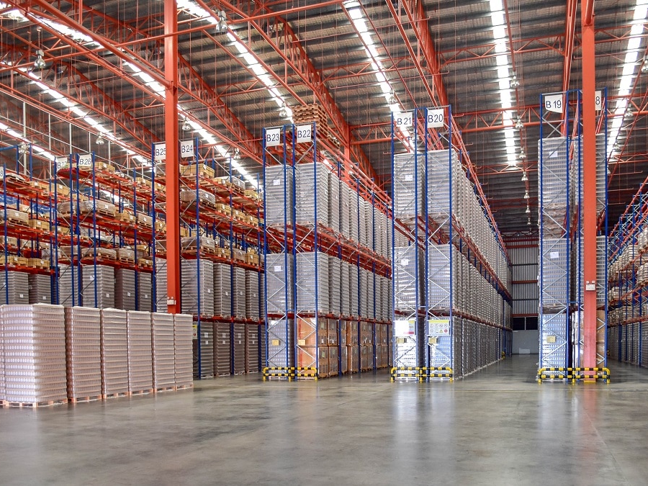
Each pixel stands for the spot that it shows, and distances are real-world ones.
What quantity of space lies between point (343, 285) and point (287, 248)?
2424 mm

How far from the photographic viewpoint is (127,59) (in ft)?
57.2

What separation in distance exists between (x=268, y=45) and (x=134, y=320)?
44.1 ft

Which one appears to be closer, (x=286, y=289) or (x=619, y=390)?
(x=619, y=390)

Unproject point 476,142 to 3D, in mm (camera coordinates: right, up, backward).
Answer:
(7186, 4756, -32889)

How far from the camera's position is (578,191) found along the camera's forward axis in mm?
16417

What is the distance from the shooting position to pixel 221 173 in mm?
37847

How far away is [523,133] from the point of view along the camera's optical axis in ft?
101

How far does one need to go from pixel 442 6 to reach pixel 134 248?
12.3 metres

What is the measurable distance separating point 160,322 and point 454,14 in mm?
13898

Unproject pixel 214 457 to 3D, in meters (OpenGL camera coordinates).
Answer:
(-1.07, -2.10, -6.86)

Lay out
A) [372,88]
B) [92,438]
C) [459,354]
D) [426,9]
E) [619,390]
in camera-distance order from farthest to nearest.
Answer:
[372,88] → [426,9] → [459,354] → [619,390] → [92,438]

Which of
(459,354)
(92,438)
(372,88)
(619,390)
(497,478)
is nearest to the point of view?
(497,478)

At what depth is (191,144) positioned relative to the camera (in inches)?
786

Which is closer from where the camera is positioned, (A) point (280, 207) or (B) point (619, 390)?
(B) point (619, 390)

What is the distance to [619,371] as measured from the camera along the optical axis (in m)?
21.7

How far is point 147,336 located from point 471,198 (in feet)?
34.4

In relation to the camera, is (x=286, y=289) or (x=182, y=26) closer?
(x=286, y=289)

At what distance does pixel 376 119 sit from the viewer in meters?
30.5

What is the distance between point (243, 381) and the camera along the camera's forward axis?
17461mm

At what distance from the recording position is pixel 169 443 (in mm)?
7746

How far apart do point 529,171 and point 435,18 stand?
16800 millimetres

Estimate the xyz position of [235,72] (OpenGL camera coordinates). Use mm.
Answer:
(-3368, 6464, -26509)
